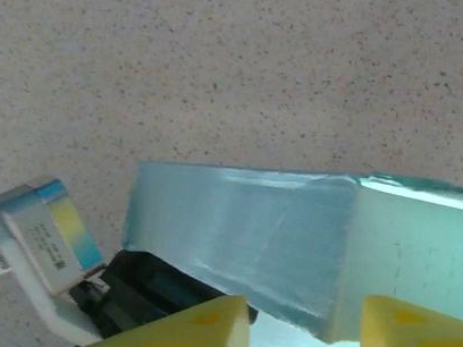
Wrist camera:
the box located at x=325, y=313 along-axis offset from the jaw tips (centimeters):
0.6
